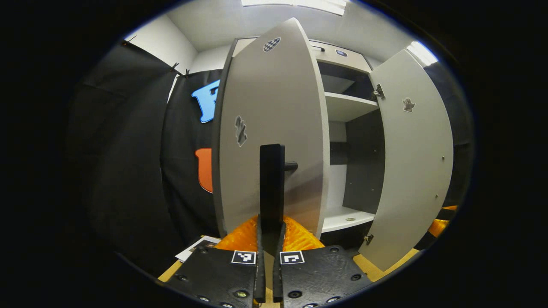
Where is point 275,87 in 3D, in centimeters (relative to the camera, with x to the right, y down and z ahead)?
(0.2, -9.9, 15.4)

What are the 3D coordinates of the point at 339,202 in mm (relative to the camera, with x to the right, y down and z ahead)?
(283, 225, 503)

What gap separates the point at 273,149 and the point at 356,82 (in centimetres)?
49.9

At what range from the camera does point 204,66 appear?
67.6 cm

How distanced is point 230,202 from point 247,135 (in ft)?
0.433

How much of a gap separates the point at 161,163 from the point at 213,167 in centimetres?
58.6

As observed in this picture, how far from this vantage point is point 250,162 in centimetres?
18.1

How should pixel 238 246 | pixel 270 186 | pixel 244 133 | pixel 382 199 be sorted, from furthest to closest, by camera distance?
1. pixel 382 199
2. pixel 244 133
3. pixel 270 186
4. pixel 238 246

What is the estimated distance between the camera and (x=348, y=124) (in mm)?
480

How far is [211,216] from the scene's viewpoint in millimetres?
583

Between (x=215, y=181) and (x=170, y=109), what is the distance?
715 mm

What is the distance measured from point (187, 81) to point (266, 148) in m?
0.940

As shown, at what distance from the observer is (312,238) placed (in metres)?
0.081

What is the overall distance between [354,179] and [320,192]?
1.412ft

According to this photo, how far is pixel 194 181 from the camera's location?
59.0 centimetres

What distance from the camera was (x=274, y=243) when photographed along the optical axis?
0.321 feet

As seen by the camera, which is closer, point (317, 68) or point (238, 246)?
point (238, 246)

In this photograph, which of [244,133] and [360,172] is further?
[360,172]

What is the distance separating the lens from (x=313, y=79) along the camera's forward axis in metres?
0.121

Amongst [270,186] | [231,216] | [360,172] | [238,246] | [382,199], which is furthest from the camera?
[360,172]

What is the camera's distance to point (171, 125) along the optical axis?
0.592m

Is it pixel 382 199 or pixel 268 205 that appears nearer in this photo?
pixel 268 205

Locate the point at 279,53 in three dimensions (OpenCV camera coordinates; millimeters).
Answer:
(9, -172, 146)
